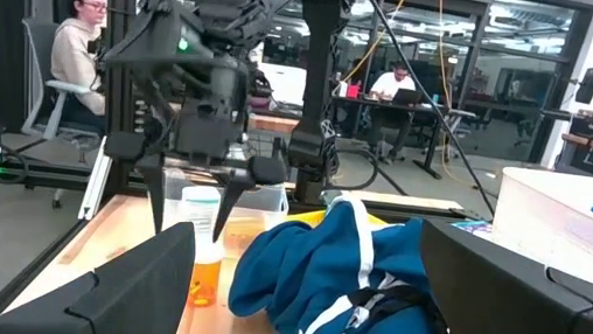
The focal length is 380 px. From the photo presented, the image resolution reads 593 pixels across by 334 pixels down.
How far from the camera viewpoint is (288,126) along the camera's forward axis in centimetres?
166.5

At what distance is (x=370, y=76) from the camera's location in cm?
409.5

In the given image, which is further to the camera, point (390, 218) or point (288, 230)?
point (390, 218)

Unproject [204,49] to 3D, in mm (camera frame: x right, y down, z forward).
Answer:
(-87, -110, 359)

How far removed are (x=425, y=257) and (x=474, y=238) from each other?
0.018 metres

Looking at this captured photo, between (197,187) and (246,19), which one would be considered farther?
(197,187)

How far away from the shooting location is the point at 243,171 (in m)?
0.402

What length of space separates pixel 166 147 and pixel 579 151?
12.282 ft

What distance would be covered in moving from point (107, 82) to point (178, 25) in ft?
1.157

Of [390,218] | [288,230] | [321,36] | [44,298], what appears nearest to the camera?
[44,298]

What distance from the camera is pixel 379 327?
0.950 feet

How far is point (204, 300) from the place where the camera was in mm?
433

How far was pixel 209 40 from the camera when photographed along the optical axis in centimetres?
37.1

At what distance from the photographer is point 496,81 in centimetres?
462.5

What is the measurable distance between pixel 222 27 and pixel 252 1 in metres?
0.051

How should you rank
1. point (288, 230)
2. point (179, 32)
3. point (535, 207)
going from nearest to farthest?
point (535, 207) → point (179, 32) → point (288, 230)

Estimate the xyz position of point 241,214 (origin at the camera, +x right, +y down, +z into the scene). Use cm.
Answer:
(-8.2, 7.0, 55.8)

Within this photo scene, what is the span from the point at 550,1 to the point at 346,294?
5.313 metres

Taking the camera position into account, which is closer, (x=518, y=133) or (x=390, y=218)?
(x=390, y=218)

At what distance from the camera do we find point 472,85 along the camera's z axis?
4.691 m

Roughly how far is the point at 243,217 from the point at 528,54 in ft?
16.414

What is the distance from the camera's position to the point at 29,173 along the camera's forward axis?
66.3cm

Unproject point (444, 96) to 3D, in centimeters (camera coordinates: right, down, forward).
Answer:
(172.3, -82.4, 454.4)
